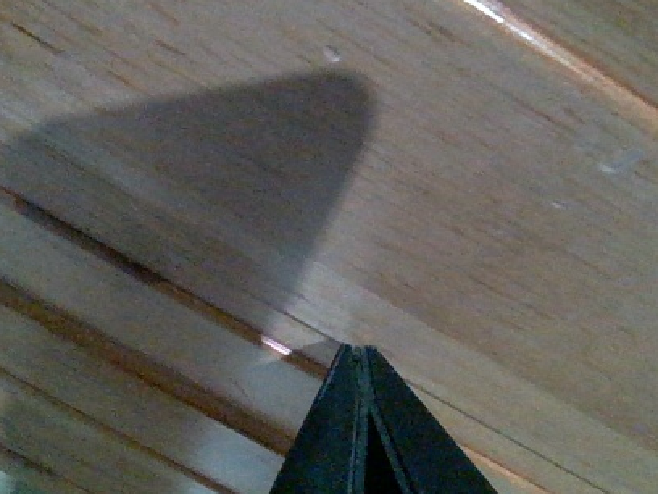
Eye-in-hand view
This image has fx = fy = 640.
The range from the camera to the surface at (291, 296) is 9.9 cm.
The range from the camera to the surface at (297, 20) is 6.3 cm.
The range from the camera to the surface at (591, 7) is 5.7 cm.
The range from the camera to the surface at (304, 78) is 6.8 cm.
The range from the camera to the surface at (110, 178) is 8.8 cm.
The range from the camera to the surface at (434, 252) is 8.3 cm.
